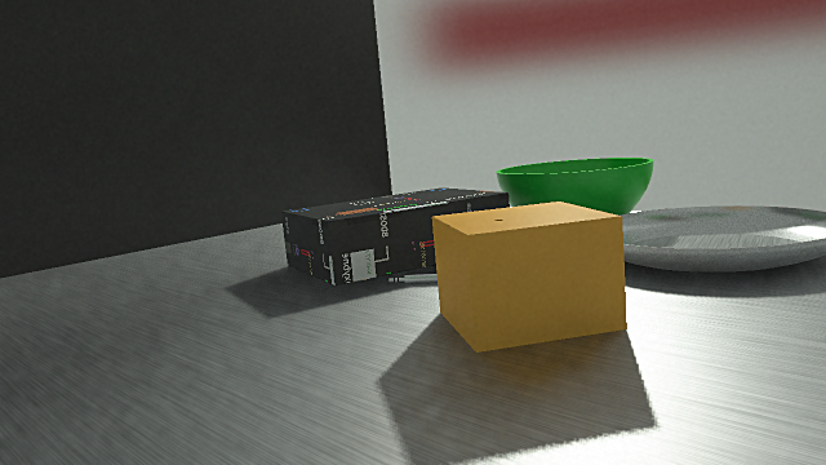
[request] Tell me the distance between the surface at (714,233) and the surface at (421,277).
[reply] About 28.9 centimetres.
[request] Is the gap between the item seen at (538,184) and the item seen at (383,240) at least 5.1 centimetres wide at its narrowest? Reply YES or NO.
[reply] NO.
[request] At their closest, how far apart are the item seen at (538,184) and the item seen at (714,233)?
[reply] About 2.0 centimetres.
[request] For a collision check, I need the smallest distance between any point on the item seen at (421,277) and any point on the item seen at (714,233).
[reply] About 11.7 centimetres.
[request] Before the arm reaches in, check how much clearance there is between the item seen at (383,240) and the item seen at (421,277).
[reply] About 3.2 centimetres.
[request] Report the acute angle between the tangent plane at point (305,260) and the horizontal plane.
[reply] About 90 deg.
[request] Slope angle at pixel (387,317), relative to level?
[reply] About 0 deg.
